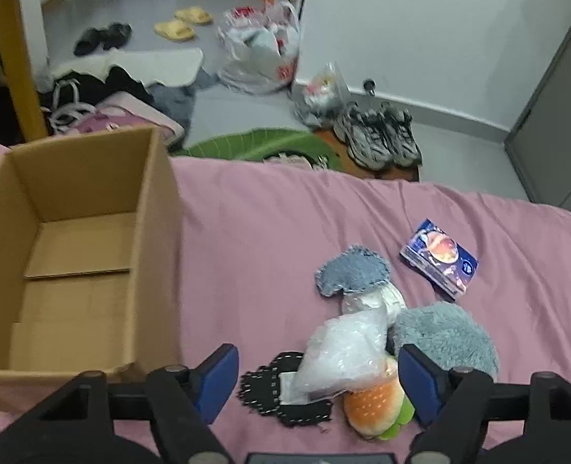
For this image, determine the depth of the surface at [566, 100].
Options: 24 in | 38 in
38 in

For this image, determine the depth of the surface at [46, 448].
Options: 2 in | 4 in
2 in

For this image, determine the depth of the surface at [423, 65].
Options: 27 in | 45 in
45 in

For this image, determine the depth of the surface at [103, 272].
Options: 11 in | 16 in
11 in

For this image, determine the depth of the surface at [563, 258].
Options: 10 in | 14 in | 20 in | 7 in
14 in

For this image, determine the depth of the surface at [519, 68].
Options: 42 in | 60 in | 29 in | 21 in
42 in

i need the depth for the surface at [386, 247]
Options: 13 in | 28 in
13 in

